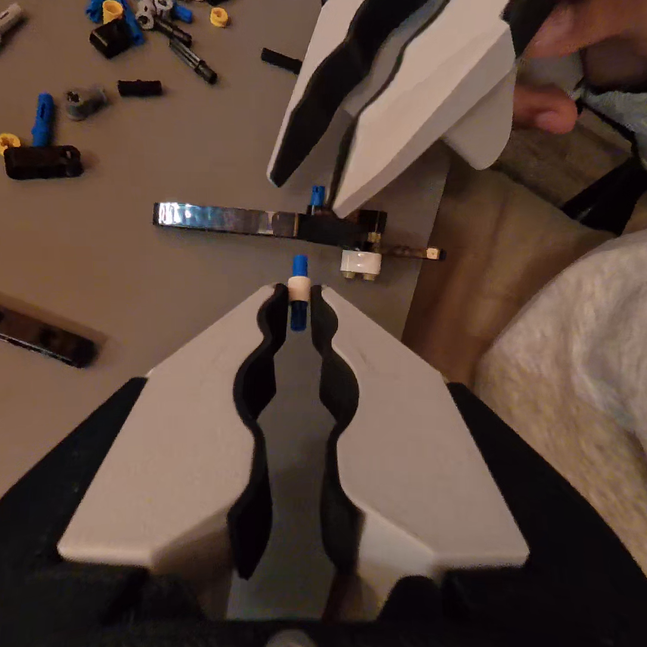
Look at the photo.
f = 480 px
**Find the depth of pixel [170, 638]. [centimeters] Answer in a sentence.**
Relative to the camera, pixel [170, 638] sits at a depth of 5.0cm.

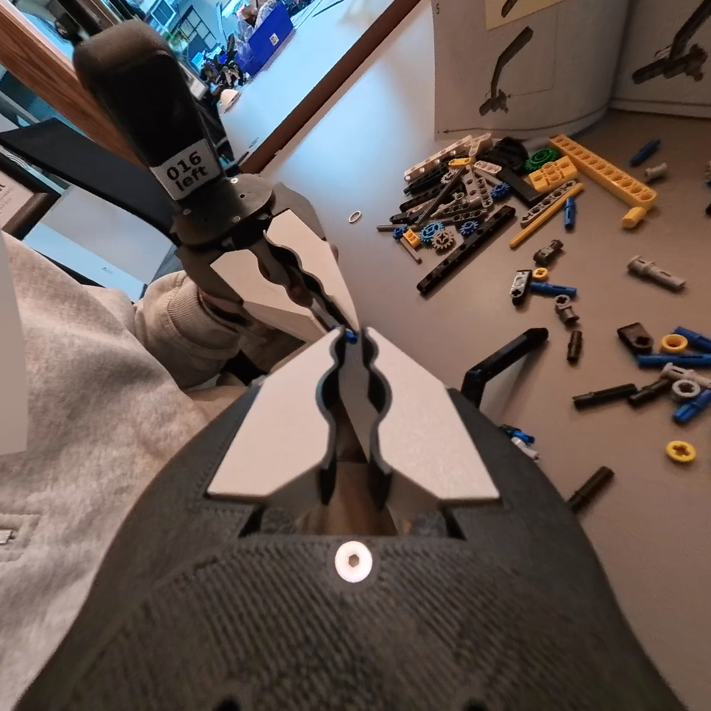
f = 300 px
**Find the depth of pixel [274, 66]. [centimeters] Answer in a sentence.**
Relative to the camera, pixel [274, 66] sits at a depth of 123.2cm.

